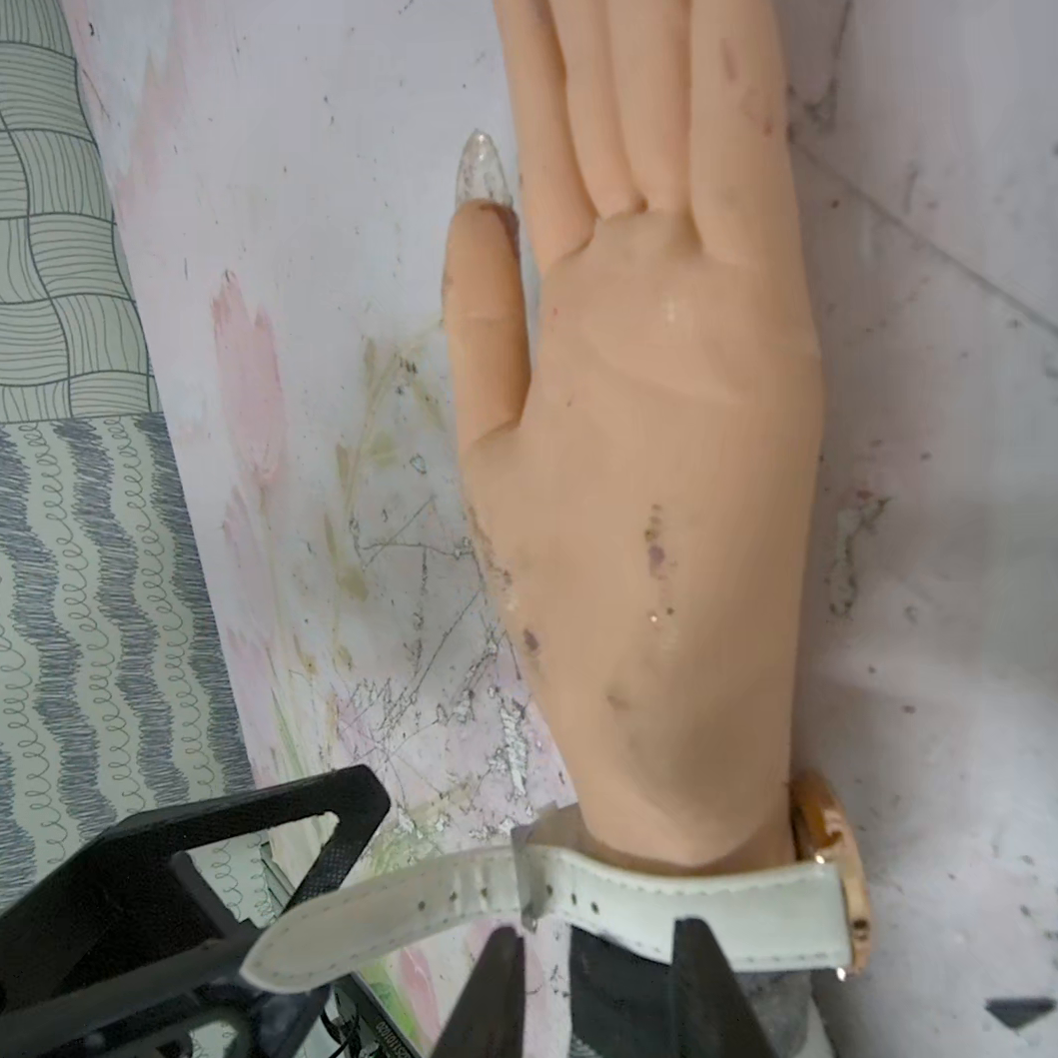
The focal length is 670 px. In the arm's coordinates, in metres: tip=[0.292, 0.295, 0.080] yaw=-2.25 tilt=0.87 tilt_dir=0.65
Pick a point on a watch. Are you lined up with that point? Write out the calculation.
Watch: pixel (788, 918)
Where the gripper would land, going straight down: (731, 863)
Gap right in the picture ≈ 0.010 m
Gap up in the picture ≈ -0.006 m
Picture right, in the arm's axes = (cos(yaw), sin(yaw)) = (cos(-2.25), sin(-2.25)) = (-0.628, -0.778)
Picture up, in the arm's axes = (-sin(yaw), cos(yaw)) = (0.778, -0.628)
Move = gap right × picture right + gap up × picture up = 0.010 × (-0.628, -0.778) + (-0.006) × (0.778, -0.628) = (-0.011, -0.004) m
Goal = tip + move = (0.292, 0.295) + (-0.011, -0.004) = (0.281, 0.291) m
Length of the move = √((-0.011)² + (-0.004)²) = 0.012 m
Lined up (within 0.02 m)? 0.012 < 0.02, so yes
